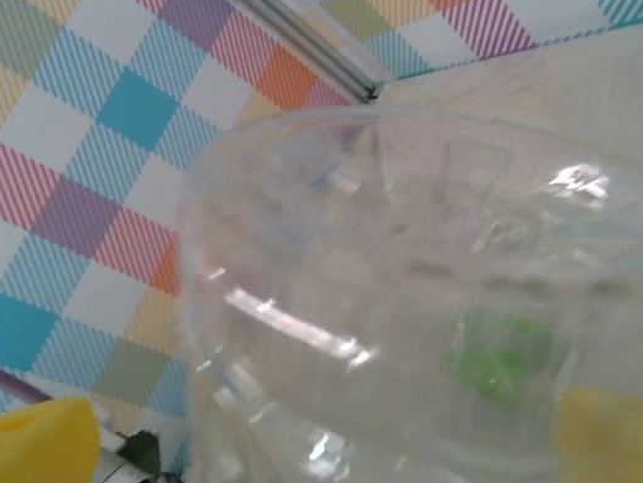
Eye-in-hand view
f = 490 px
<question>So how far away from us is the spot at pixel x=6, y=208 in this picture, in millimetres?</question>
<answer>615 millimeters</answer>
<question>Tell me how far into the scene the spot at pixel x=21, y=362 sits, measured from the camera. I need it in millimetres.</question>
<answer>645 millimeters</answer>
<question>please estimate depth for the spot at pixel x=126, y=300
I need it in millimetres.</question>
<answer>707 millimeters</answer>
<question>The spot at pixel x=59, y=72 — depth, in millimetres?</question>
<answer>627 millimeters</answer>
